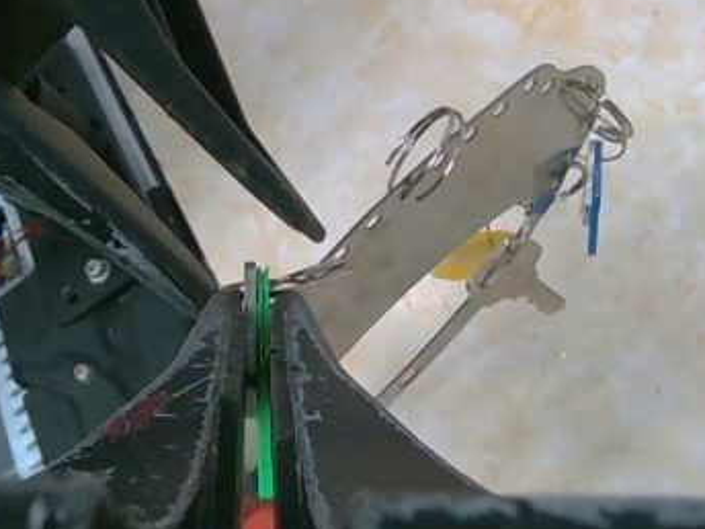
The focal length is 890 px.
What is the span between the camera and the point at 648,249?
372 mm

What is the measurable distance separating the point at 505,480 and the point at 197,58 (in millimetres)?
240

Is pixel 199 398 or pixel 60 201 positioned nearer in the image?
pixel 199 398

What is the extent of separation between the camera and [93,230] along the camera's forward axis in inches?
6.03

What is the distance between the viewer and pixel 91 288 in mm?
457

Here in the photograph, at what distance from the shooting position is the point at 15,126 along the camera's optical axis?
138 mm

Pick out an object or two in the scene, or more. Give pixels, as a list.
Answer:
- keyring [462,181]

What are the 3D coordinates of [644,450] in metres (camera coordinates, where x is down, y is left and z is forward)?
(0.068, -0.108, 0.344)

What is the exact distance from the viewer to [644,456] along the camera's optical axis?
0.343m

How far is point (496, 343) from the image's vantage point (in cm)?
38.0

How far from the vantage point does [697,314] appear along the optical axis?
0.356m

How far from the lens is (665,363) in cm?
35.3

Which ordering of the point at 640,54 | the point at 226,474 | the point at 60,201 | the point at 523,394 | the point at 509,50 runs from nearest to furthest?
the point at 226,474
the point at 60,201
the point at 523,394
the point at 640,54
the point at 509,50

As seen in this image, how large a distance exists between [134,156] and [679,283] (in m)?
0.291

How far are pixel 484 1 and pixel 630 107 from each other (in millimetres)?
100

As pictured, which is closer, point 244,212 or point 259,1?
point 244,212

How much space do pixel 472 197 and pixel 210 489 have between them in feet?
0.443

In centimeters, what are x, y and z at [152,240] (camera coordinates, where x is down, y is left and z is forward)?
(-0.4, 3.5, 15.4)
